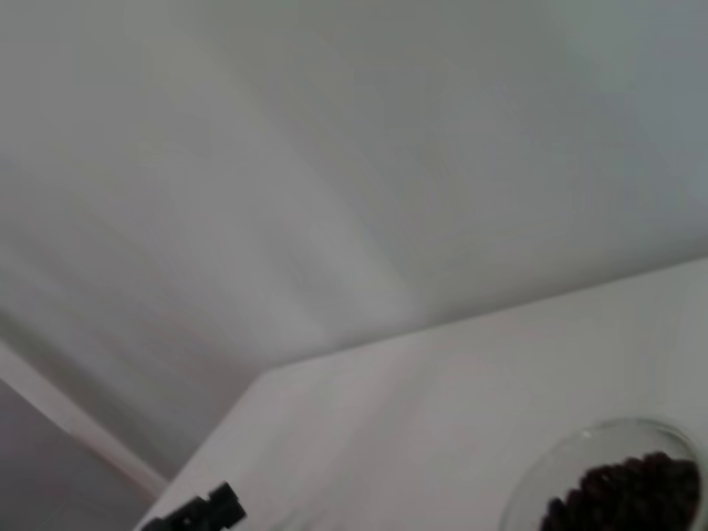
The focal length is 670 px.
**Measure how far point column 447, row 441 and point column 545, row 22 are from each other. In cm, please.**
30.1 centimeters

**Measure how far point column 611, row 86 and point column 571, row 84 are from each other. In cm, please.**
2.5 centimeters

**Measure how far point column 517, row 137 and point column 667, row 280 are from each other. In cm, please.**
14.4 centimeters

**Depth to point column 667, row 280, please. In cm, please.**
46.6 centimeters

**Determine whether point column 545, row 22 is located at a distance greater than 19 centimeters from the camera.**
yes

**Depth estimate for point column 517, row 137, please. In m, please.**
0.488 meters

